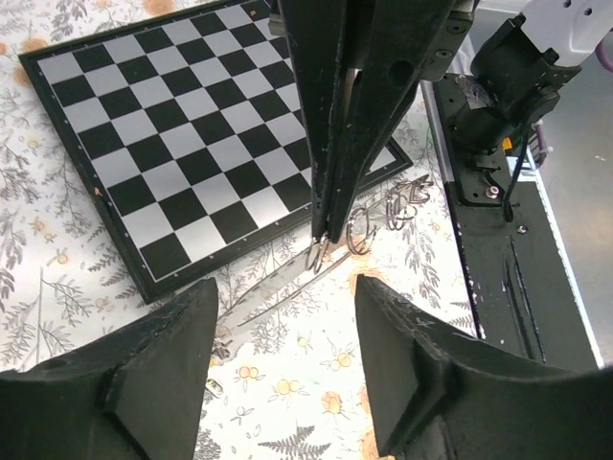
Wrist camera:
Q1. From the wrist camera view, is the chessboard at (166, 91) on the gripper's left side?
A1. Yes.

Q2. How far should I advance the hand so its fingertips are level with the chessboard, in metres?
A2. 0.326 metres.

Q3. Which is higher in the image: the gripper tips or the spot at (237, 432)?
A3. The gripper tips.

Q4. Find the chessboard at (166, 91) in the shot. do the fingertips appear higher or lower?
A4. Lower.

